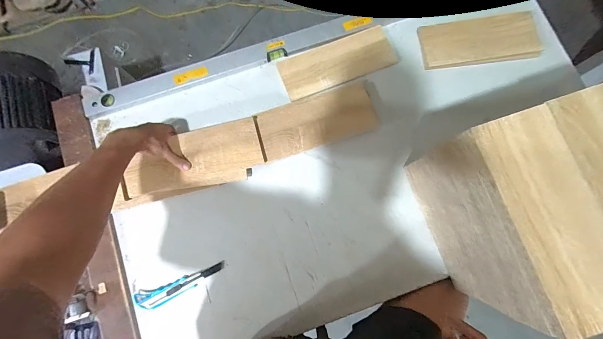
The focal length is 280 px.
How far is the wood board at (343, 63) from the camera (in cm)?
72.2
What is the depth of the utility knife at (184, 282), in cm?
64.8
